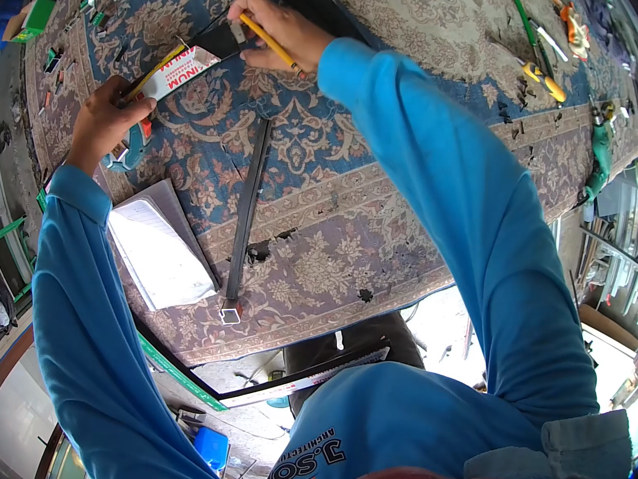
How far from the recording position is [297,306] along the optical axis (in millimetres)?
412

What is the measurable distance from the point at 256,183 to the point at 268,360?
4.724ft

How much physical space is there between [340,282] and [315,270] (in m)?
0.044

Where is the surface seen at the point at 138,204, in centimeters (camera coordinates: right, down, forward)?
(-23.6, -4.6, 27.3)

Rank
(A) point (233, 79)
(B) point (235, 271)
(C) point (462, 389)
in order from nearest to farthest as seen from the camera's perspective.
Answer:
1. (C) point (462, 389)
2. (A) point (233, 79)
3. (B) point (235, 271)

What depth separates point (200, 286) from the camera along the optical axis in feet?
1.215

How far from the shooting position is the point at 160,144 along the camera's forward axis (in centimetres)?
29.6

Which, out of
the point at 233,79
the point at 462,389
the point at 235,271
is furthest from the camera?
the point at 235,271

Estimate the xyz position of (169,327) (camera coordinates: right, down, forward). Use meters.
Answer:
(-0.286, 0.169, 0.413)

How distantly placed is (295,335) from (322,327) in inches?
2.07

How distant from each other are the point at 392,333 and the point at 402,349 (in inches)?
1.72

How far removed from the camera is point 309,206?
13.90 inches

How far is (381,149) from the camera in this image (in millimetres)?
243

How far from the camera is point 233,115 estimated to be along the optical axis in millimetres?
296

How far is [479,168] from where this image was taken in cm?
17.8

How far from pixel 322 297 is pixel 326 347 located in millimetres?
274

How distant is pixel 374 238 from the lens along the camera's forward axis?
0.378m

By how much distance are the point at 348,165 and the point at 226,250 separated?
8.39 inches

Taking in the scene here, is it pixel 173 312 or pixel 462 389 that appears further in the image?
pixel 173 312

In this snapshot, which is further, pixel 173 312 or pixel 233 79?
pixel 173 312

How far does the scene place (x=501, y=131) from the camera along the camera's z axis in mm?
322

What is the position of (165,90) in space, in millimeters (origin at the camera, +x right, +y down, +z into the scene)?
(-190, -184, 236)
